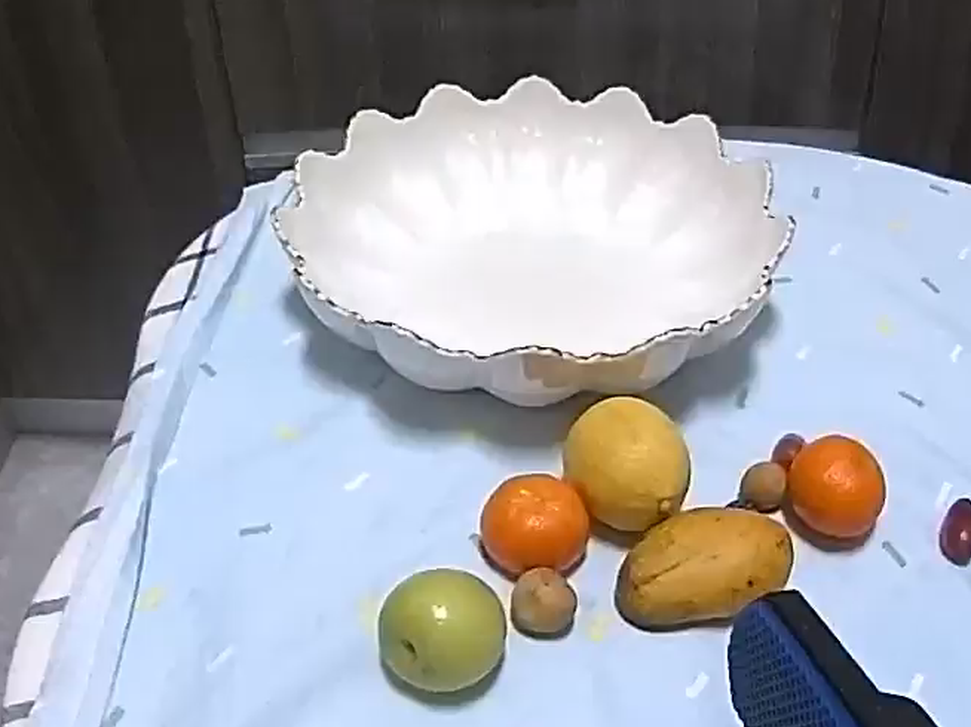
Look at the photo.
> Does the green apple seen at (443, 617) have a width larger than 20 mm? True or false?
true
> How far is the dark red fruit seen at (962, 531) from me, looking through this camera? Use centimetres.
approximately 33.9 cm
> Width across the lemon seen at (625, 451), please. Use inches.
approximately 1.9 in
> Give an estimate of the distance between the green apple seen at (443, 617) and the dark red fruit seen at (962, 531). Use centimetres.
approximately 24.3 cm
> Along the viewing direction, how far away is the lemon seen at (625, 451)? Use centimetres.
approximately 36.7 cm
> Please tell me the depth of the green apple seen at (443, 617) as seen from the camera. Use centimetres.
approximately 32.2 cm
